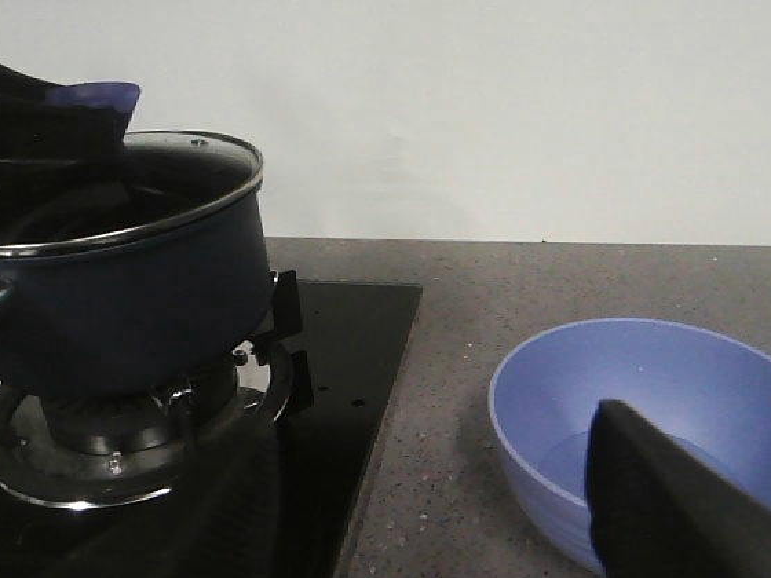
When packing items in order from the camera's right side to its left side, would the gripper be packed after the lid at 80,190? no
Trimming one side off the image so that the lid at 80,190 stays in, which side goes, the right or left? right
